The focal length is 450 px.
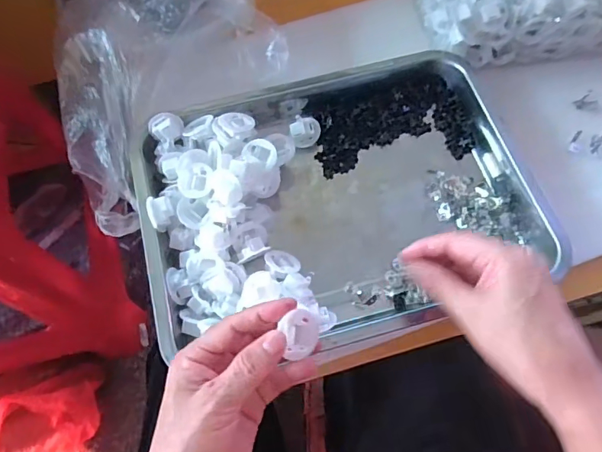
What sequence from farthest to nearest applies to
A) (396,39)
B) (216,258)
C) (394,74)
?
(396,39) → (394,74) → (216,258)

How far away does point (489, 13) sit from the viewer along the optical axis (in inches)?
18.55

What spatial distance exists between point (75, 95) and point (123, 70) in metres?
0.059

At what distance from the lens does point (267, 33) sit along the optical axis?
1.694 feet

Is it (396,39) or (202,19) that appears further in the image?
(396,39)

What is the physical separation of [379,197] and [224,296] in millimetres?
191

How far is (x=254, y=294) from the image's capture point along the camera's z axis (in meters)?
0.389

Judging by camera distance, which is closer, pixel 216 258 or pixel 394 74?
pixel 216 258

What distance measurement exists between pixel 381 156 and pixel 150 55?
0.898 ft

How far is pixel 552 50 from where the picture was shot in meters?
0.531

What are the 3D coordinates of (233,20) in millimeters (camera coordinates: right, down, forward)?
(-78, -235, 517)

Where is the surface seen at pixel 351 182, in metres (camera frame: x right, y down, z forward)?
(0.053, -0.047, 0.484)

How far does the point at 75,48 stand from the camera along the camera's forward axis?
1.590 feet

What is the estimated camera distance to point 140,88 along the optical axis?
479 mm

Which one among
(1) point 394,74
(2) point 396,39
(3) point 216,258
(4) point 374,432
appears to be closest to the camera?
(3) point 216,258

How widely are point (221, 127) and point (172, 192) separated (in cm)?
8.0

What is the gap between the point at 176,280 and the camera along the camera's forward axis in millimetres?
409

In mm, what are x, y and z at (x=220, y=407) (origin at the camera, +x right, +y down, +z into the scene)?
(-49, 111, 277)

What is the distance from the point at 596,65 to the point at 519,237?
251 millimetres

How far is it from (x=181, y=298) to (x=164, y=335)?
41 mm

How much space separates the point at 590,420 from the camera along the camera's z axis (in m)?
0.275

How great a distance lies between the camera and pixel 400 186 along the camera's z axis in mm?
482
